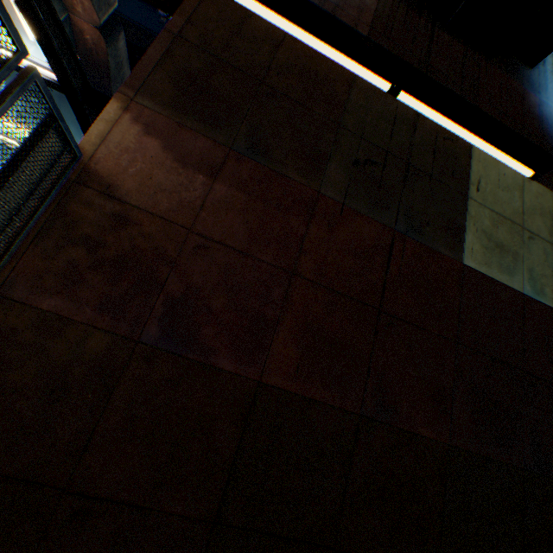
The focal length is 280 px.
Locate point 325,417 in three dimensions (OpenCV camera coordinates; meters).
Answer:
(0.64, 1.84, 3.61)

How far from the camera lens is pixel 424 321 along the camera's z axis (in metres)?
4.48

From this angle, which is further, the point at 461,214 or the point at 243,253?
the point at 461,214

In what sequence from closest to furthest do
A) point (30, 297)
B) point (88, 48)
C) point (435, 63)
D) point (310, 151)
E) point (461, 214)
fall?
point (30, 297) < point (310, 151) < point (461, 214) < point (435, 63) < point (88, 48)

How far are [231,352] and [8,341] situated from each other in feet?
7.51

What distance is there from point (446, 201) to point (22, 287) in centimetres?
667

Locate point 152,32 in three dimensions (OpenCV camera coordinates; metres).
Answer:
(-6.11, -12.02, 13.62)

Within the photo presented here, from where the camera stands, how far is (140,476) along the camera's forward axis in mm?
2883

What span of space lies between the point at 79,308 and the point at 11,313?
611mm

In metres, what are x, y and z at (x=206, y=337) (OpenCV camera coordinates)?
(-0.87, 0.75, 3.42)

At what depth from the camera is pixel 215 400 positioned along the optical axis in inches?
129

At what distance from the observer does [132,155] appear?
3.72 metres

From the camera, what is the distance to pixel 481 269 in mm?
5176

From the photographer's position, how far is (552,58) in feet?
27.5

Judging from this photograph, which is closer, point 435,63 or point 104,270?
point 104,270

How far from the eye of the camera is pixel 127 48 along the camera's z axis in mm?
13375

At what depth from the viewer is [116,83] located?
13602 millimetres

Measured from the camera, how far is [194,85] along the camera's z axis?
430cm

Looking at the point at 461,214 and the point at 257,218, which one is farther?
the point at 461,214

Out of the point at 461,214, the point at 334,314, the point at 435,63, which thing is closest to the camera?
the point at 334,314

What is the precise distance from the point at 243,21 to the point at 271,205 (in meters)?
3.62

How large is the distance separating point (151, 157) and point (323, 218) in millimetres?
2629

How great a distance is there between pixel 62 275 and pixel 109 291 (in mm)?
515
